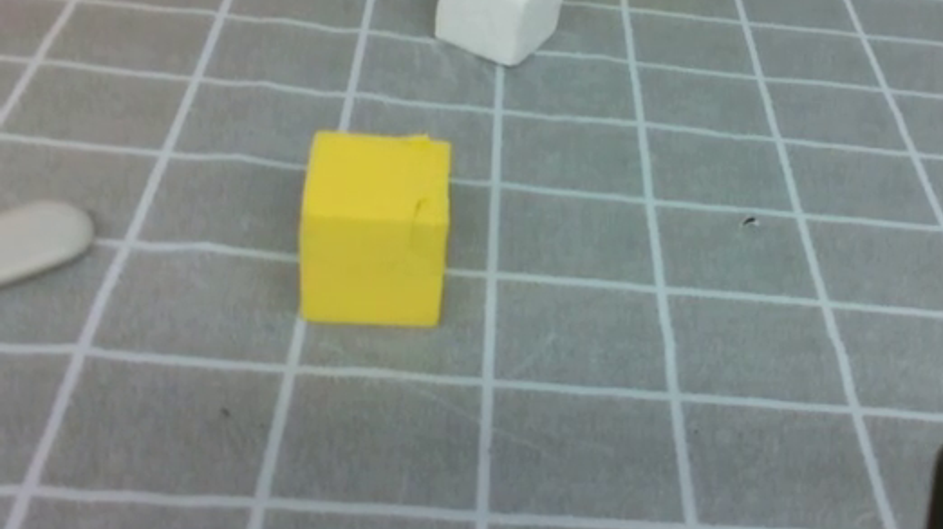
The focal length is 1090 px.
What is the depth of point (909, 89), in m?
0.414
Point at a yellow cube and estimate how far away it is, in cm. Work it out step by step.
Location: (374, 204)
Edge pixels: (368, 323), (380, 137)
Span in pixels = √((380 − 368)² + (323 − 137)²) = 186 px
Physical span ≈ 4.7 cm
Depth = focal length × physical span / span in pixels = 1090 × 4.7 / 186 = 27.5 cm
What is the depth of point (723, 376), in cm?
28.8
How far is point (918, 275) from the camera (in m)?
0.333
